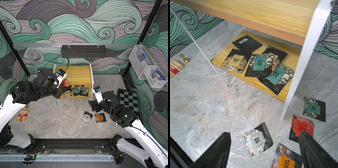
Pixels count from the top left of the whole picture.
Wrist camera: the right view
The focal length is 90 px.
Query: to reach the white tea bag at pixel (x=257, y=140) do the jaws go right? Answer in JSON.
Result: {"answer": false}
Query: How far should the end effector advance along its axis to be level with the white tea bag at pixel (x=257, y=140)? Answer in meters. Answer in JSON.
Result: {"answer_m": 0.156}
